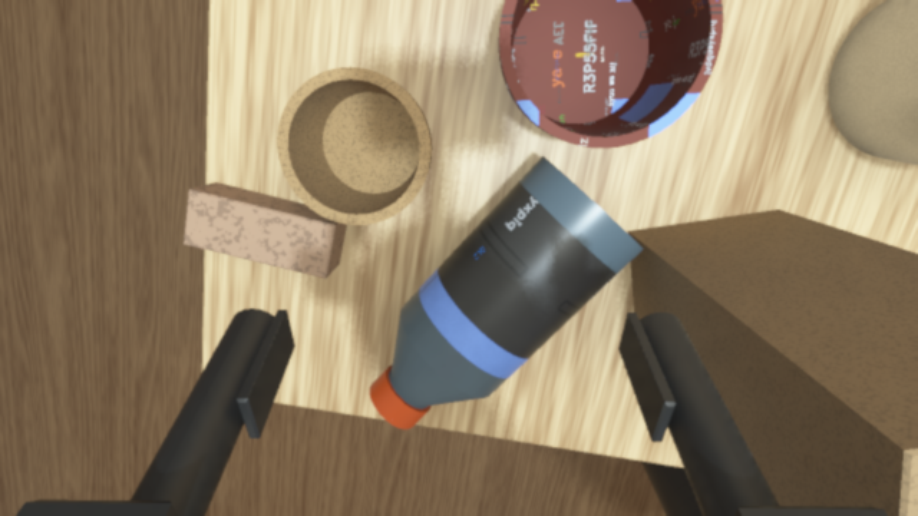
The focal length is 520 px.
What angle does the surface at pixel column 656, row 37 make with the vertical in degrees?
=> 7°
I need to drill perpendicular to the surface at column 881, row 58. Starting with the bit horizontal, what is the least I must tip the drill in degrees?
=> 3°
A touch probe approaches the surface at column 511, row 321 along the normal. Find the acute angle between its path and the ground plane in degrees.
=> 84°
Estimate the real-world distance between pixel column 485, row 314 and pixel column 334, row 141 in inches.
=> 5 inches
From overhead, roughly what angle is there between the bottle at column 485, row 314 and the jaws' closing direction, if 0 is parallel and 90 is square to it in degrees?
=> 49°
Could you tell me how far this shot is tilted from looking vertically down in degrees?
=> 16°
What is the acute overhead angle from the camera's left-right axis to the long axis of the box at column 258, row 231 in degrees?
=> 14°
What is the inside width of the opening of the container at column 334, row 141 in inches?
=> 2 inches
